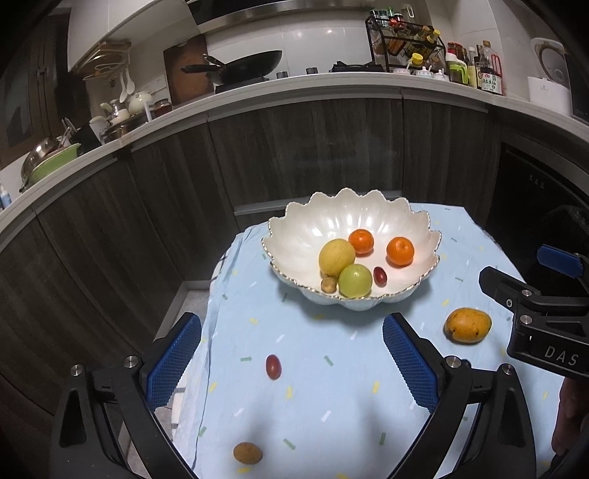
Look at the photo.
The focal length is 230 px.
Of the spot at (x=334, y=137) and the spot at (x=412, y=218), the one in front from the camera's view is the spot at (x=412, y=218).
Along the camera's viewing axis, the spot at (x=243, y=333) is 11.5 inches out.
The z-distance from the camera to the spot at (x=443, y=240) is 14.9 inches.
